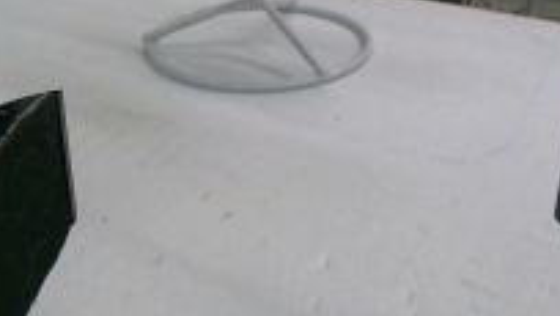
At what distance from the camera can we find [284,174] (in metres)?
0.245

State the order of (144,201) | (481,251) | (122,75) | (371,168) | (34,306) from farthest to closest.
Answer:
1. (122,75)
2. (371,168)
3. (144,201)
4. (481,251)
5. (34,306)

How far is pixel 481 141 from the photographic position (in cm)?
26.8

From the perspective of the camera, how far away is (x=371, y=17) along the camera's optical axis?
404 millimetres

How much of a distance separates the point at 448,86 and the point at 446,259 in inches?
5.30

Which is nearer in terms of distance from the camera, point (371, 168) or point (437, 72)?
point (371, 168)

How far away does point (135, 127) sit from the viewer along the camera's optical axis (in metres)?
0.276

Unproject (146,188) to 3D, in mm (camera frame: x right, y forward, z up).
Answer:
(-53, 236, -12)

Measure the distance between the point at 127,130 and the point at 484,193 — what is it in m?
0.156

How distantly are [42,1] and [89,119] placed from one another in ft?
0.679

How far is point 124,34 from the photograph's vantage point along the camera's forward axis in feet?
1.242

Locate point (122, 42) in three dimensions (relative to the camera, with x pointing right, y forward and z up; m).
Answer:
(-0.099, 0.366, 0.073)

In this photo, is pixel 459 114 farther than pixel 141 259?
Yes

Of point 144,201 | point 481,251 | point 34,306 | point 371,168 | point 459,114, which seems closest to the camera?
point 34,306

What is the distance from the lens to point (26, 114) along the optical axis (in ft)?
0.273

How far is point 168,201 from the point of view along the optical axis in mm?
229

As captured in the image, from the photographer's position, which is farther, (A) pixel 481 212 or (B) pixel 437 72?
(B) pixel 437 72

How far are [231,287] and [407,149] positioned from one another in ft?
0.354

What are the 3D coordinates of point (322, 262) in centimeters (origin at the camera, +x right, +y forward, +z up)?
(1.4, 20.3, -3.4)

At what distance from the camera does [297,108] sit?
0.958 feet

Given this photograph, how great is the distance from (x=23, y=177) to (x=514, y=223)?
18.3 cm

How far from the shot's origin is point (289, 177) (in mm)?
244

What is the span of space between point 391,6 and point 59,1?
0.816ft
